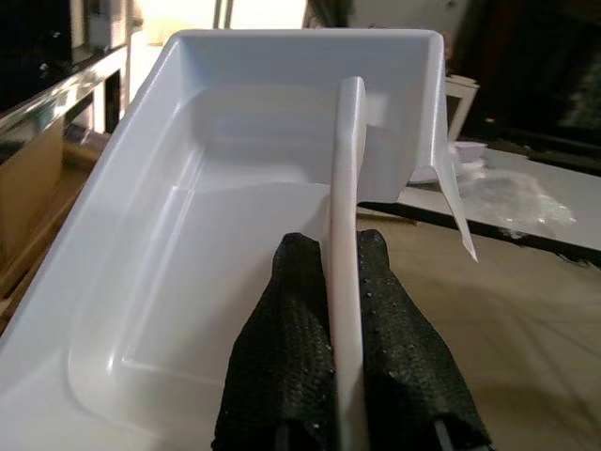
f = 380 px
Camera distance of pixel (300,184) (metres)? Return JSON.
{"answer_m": 0.171}
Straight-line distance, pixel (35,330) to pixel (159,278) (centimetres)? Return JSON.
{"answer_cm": 4.4}
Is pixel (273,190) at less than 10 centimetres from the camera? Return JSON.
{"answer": false}
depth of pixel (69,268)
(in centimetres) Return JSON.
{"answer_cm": 13.3}
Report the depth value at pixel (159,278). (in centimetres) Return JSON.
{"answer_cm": 15.4}
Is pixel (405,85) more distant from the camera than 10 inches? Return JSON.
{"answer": false}
